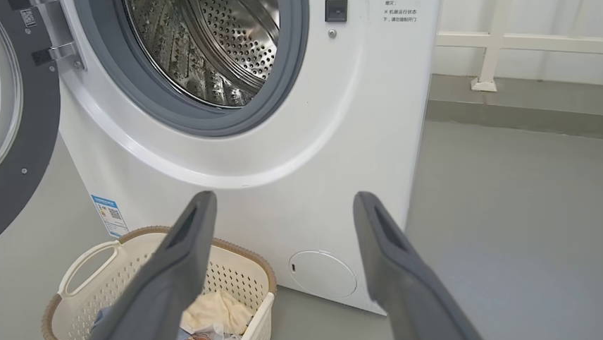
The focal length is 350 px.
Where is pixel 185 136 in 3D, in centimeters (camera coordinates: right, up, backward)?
(-17.0, 4.9, -49.4)

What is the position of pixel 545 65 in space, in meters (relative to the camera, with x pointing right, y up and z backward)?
(0.734, 0.314, -1.070)

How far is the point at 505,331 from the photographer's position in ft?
1.762

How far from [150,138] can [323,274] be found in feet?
1.094

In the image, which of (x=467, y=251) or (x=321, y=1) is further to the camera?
(x=467, y=251)

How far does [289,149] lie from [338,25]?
0.537 ft

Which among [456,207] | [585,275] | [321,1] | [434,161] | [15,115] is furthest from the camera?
[434,161]

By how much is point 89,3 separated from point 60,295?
38.9cm

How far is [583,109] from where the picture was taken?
0.951 meters

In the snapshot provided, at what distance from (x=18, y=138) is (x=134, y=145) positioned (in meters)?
0.154

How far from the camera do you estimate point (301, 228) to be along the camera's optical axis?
49.0 cm

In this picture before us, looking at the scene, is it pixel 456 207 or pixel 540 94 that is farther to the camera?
pixel 540 94

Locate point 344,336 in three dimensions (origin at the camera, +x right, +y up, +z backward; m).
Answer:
(0.062, -0.245, -0.537)

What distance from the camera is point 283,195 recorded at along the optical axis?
46.5cm

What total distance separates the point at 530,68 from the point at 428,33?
1.007 meters

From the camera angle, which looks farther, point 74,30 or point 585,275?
point 585,275

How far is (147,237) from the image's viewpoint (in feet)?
1.829

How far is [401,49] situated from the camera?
0.308 metres

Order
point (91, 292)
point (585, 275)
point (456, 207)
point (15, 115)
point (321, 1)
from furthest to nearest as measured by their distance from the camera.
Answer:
point (456, 207) → point (585, 275) → point (91, 292) → point (15, 115) → point (321, 1)

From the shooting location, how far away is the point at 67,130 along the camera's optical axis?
0.554m

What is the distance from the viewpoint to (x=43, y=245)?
70.4cm

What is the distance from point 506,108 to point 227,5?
79.8 cm

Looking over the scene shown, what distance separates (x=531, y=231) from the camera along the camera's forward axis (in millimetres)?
700
